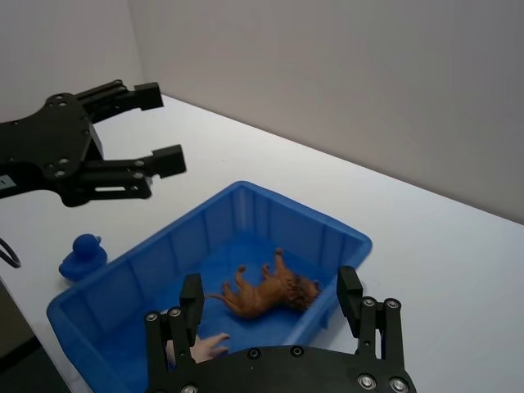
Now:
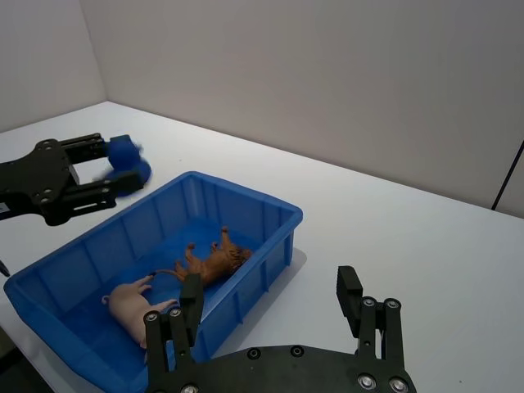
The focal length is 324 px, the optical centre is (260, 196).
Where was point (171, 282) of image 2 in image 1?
[219, 308]
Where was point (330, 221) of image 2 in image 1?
[392, 246]
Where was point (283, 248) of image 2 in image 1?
hidden
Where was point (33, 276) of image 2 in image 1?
[77, 297]
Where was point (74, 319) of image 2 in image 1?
[116, 342]
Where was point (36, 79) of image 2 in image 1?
[82, 67]
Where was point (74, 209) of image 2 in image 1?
moved
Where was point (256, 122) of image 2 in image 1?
[308, 124]
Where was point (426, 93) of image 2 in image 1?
[521, 106]
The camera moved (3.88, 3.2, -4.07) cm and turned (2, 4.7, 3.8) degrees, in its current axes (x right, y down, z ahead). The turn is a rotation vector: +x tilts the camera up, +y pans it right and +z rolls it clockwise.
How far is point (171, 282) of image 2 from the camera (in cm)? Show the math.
In image 1: (219, 308)
Lens distortion: small
With the camera's turn undone = (219, 308) rotated by (-2, -4.7, -3.8) degrees = (199, 326)
Parallax in y = 326 - 282 = 44 px
Pixels from centre = 326 - 196 = 130 px
Depth = (focal length * move down - pixels from centre * move ahead) / parallax = (324 * 3.2 - 130 * (-4.07)) / 44 = (1036.8 - (-529.1)) / 44 = 1565.9 / 44 = 35.6 cm
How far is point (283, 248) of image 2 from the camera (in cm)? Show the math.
In image 1: hidden, so can't triangulate
Depth ~ 35.9 cm
